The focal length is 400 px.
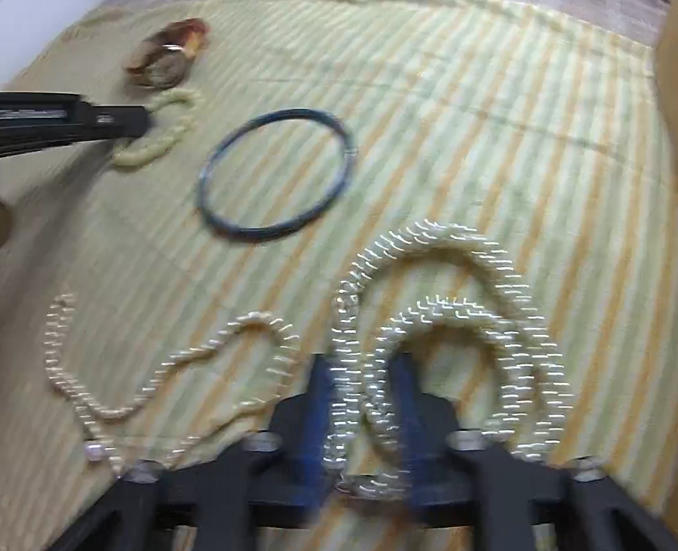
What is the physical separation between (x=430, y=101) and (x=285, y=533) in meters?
0.179

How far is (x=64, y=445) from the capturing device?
0.436 feet

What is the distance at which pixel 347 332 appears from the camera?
0.123 meters

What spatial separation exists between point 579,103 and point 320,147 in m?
0.122

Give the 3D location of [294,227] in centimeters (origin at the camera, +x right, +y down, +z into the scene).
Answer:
(-1.7, -1.8, 14.7)

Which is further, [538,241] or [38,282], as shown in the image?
[38,282]

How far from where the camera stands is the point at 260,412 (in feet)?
0.402

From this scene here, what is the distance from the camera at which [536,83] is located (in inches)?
6.11

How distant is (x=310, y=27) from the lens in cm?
20.9

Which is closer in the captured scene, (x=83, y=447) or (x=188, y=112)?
(x=83, y=447)

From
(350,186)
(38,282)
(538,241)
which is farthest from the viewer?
(38,282)

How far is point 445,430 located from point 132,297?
135mm

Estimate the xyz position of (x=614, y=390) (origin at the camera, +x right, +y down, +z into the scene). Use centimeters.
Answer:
(8.6, 3.7, 9.8)

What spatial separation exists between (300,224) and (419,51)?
0.116m

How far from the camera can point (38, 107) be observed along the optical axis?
11.7 centimetres

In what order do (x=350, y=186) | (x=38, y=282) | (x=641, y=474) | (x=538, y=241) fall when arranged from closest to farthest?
(x=641, y=474) < (x=538, y=241) < (x=350, y=186) < (x=38, y=282)

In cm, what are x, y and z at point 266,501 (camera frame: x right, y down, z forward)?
(-1.4, 4.1, 6.2)

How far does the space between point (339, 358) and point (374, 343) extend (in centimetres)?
1.2

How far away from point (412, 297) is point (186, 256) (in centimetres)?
9.2

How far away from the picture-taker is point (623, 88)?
0.145 metres

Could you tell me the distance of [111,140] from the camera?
20.4 cm

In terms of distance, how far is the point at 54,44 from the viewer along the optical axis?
0.324 metres

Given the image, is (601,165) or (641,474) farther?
(601,165)
